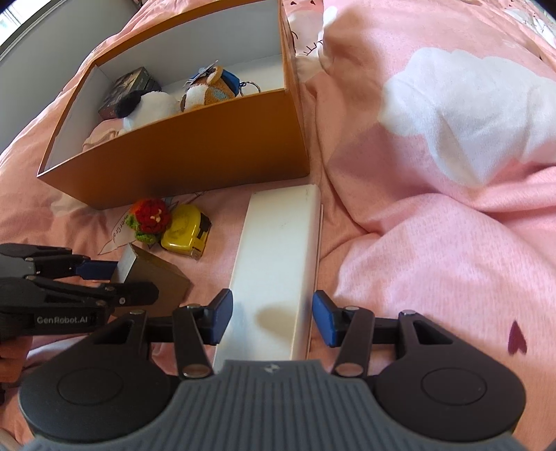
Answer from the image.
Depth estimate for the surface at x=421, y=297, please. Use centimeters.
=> 12 centimeters.
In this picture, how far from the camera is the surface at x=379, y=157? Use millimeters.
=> 170 millimeters.
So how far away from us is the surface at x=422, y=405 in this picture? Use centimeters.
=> 4 centimeters.
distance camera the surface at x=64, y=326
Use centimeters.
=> 11 centimeters.
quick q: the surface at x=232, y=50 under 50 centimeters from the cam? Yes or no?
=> Yes.
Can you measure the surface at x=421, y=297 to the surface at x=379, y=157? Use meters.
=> 0.10 meters.
